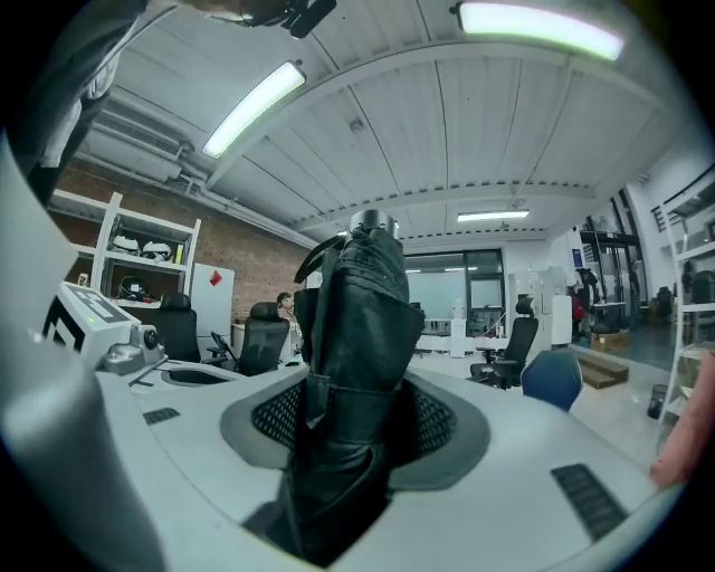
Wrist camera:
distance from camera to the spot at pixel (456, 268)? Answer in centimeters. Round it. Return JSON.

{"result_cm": 415}

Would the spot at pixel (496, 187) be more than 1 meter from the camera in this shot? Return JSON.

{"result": true}

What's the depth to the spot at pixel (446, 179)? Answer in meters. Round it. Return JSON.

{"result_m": 2.08}

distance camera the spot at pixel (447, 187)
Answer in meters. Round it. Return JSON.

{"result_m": 2.24}

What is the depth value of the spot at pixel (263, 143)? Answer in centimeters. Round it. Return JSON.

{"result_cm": 151}

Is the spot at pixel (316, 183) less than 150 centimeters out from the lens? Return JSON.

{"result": false}

